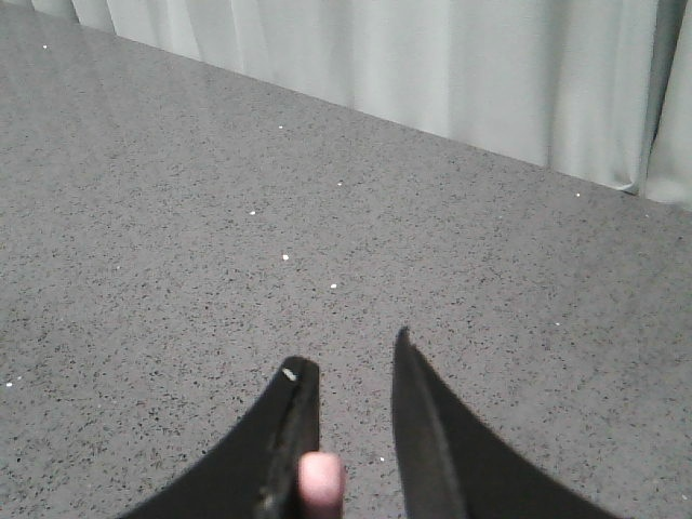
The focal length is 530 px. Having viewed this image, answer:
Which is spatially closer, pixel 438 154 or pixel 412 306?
pixel 412 306

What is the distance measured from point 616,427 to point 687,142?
270 mm

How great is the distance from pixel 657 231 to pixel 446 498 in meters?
0.495

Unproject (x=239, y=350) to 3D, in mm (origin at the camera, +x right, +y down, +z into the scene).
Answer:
(-78, 78, 401)

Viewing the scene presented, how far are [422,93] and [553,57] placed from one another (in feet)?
0.485

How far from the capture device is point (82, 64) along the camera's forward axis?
0.809 meters

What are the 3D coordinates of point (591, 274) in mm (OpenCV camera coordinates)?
(208, 23, 449)

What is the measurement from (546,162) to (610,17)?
0.496ft

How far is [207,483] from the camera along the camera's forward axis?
6.9 cm

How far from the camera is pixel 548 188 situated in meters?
0.538

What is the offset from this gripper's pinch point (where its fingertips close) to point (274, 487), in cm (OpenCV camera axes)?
(-1.2, 0.0, -4.5)

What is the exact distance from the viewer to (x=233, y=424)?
35.6 centimetres

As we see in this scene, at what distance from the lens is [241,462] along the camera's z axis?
7.4 centimetres

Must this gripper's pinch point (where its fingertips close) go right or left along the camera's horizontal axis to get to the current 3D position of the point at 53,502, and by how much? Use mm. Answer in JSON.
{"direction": "left", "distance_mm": 176}

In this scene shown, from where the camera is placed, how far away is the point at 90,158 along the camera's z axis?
2.004 ft

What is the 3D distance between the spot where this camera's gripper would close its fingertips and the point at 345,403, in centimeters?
25.9

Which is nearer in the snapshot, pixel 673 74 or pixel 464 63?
pixel 673 74

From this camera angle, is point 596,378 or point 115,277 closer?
point 596,378

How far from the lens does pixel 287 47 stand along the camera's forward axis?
2.218ft

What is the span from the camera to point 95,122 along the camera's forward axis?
2.204 ft

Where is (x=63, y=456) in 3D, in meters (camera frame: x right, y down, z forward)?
(-0.179, 0.134, 0.343)

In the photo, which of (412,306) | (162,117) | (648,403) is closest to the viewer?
(648,403)

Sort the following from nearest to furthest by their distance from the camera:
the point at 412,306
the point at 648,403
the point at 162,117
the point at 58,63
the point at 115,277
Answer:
the point at 648,403
the point at 412,306
the point at 115,277
the point at 162,117
the point at 58,63

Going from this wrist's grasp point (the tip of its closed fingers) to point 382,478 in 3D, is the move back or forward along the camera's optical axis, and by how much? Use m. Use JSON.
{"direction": "forward", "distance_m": 0.209}

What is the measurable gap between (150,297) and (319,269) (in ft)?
0.467

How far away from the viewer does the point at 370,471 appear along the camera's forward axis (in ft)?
1.080

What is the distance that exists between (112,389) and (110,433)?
0.035 m
